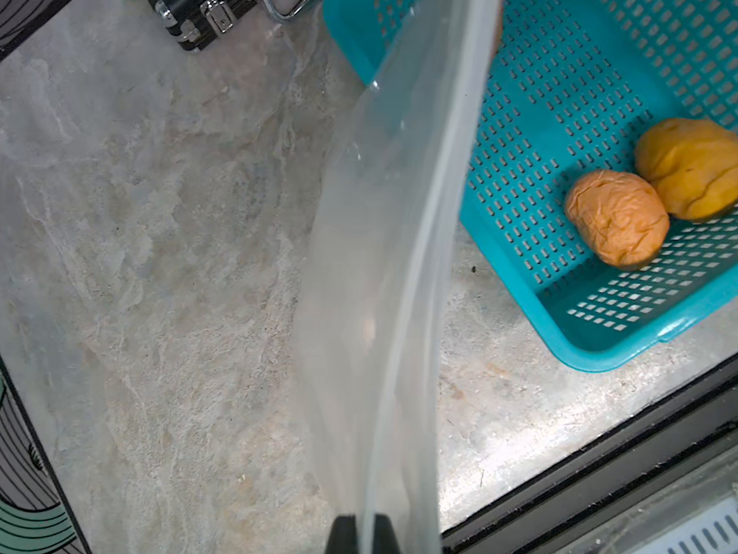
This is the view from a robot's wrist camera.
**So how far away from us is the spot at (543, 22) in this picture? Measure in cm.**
~41.6cm

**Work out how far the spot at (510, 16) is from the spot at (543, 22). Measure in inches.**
~1.3in

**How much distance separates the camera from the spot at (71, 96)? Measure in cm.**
~48.0cm

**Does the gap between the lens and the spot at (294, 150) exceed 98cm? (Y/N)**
N

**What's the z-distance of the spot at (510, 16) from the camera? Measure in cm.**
~42.0cm

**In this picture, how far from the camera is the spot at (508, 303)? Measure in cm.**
~39.3cm

